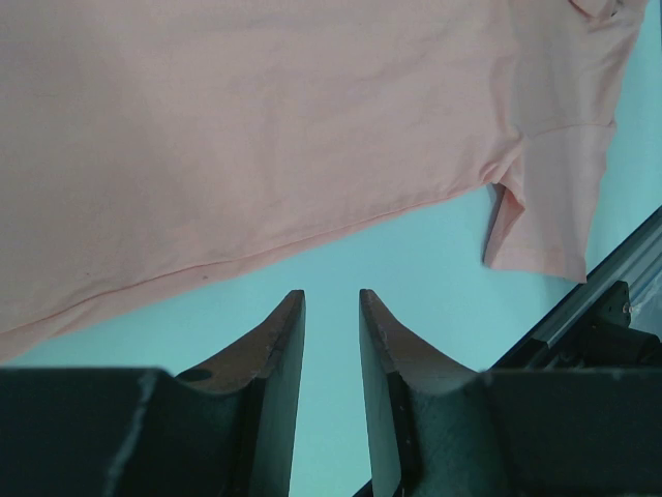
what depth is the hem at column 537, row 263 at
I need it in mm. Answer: About 411 mm.
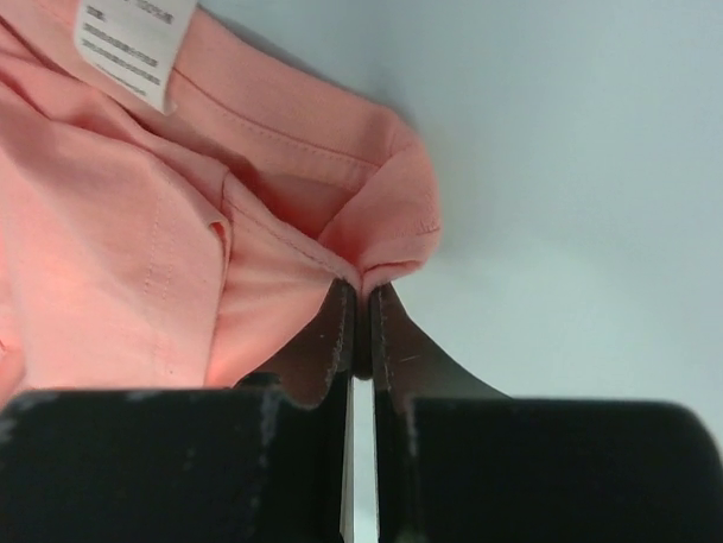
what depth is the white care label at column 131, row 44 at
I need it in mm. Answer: About 142 mm.
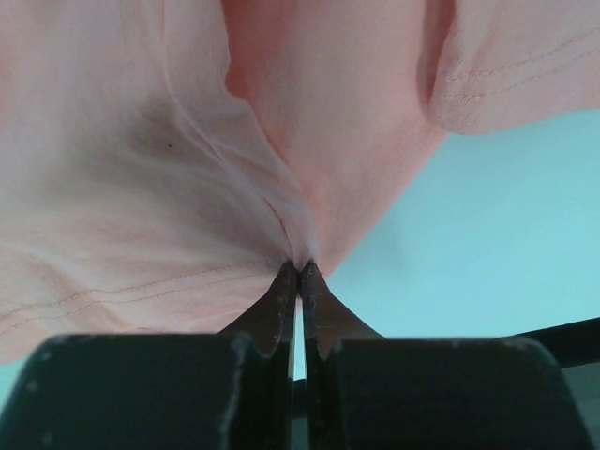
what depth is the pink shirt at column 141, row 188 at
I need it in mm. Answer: About 127 mm.
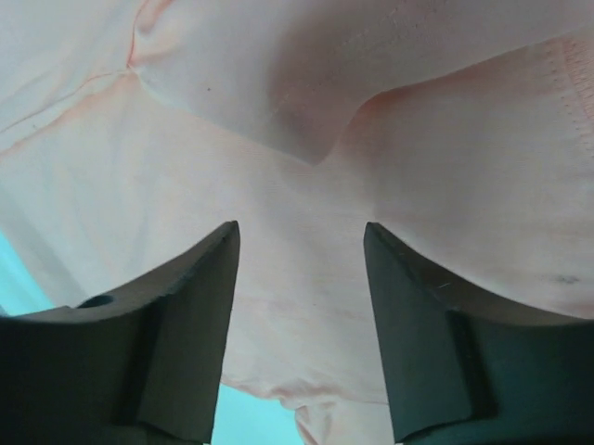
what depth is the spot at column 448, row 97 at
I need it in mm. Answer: About 127 mm.
